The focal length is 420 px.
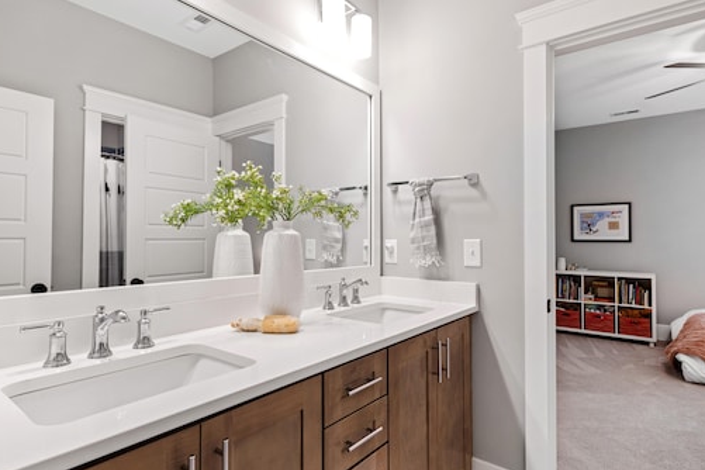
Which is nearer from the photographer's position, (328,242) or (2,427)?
(2,427)

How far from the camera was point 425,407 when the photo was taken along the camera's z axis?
1.57 m

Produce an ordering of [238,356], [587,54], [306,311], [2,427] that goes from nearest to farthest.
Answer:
1. [2,427]
2. [238,356]
3. [306,311]
4. [587,54]

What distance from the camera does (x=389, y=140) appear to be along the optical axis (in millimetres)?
2305

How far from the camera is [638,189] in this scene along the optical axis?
5107 millimetres

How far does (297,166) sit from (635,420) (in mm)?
2709

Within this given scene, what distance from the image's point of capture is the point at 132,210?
51.9 inches

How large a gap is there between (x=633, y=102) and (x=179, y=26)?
4.75 meters

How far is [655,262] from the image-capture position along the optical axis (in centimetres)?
498

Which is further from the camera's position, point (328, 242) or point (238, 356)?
point (328, 242)

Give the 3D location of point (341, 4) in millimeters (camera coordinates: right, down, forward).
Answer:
(-50, -1067, 1962)

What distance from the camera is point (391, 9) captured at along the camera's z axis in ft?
7.55

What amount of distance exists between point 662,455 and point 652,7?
226 cm

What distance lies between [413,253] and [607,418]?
188 cm

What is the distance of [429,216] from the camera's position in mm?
2051

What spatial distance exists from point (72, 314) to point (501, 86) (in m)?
1.83

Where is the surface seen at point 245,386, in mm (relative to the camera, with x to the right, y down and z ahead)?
(-228, 324, 918)

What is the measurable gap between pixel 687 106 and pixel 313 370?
216 inches

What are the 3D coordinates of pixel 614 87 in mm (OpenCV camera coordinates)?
(2552, -1434, 4060)

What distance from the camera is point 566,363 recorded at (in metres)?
3.99

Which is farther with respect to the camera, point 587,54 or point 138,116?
point 587,54

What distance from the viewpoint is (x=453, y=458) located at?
176 centimetres

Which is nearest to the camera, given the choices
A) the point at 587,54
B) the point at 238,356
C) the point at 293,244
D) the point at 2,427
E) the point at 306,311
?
the point at 2,427
